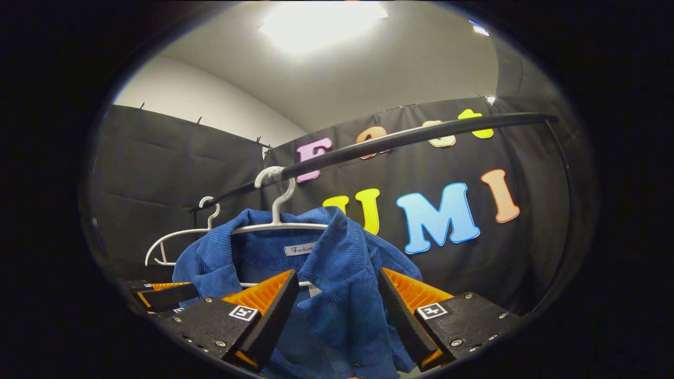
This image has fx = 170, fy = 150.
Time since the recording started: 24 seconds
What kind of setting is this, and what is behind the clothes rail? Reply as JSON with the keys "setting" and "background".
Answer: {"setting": "indoors", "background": "dark cloth backdrop with colourful letters"}
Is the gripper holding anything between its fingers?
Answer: Nothing clearly gripped; fingers are apart.
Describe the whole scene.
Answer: A blue corduroy garment hangs on a white hanger from a black rail, with an empty white hanger beside it. Behind the rail is a dark cloth backdrop with large colourful letters on it, and a bright light shines from the ceiling. Two black and orange gripper fingers reach in from the bottom of the view.
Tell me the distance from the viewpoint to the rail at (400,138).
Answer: 0.151 m
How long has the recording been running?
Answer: The recording has been running for 24 seconds.
